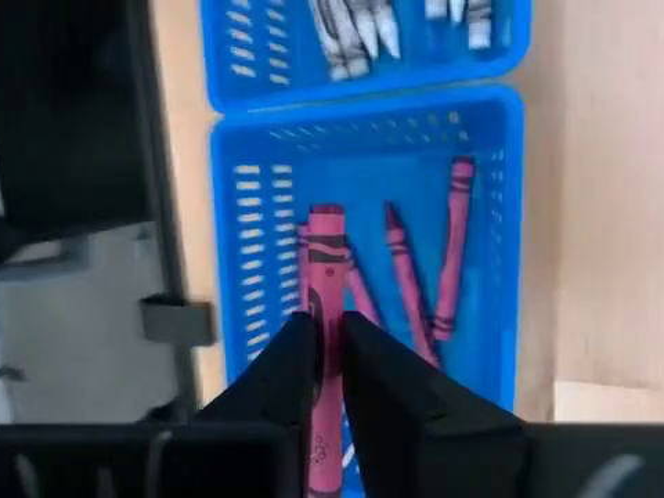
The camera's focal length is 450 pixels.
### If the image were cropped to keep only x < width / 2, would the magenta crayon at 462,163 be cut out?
yes

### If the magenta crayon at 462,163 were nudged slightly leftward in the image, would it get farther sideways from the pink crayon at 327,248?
no

